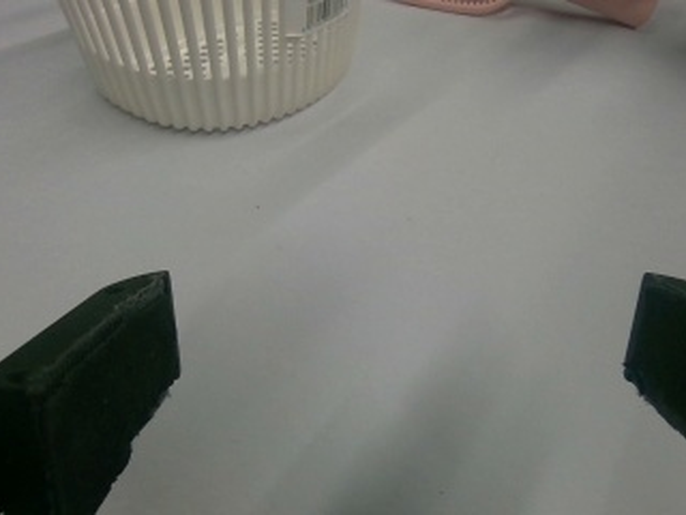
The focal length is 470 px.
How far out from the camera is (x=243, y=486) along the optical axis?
0.452ft

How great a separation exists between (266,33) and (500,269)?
5.60 inches

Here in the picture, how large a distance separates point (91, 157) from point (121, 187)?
0.026 metres

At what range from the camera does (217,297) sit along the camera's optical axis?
17.7 centimetres

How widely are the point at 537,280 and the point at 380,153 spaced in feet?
0.326

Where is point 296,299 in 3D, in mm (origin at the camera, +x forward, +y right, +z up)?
(180, -18, -16)

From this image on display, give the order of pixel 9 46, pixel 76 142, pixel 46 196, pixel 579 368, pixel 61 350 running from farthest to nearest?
pixel 9 46
pixel 76 142
pixel 46 196
pixel 579 368
pixel 61 350

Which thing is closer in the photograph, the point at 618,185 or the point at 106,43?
the point at 106,43

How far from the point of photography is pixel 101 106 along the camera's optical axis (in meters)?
0.243

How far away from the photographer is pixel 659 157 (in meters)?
0.259

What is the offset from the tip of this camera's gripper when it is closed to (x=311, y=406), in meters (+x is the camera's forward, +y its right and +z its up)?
(0.041, -0.024, -0.042)

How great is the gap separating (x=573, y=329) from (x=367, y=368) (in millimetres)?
85

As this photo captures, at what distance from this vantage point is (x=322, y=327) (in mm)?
173

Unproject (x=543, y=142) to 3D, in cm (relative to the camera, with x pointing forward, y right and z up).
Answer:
(25.8, 11.3, 6.5)

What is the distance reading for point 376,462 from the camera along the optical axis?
14.5 centimetres

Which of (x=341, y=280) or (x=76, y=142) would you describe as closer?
(x=341, y=280)

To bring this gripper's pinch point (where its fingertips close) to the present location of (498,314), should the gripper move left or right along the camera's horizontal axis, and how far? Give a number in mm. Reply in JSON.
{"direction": "right", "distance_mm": 48}

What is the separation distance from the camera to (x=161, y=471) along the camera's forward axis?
139 millimetres

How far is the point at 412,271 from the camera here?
193 mm

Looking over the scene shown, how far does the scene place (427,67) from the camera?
11.73 inches

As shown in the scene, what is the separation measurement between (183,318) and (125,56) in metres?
0.120

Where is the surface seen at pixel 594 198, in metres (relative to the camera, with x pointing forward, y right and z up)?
(0.232, 0.129, 0.030)

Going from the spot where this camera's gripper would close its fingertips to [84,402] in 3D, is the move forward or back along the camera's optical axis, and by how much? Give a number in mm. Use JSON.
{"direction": "back", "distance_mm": 51}

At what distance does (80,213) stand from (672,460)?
241 mm

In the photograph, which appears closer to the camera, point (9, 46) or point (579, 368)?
point (579, 368)

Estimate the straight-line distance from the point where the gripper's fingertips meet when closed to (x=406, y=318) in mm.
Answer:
68

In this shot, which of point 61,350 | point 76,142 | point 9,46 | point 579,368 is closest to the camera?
point 61,350
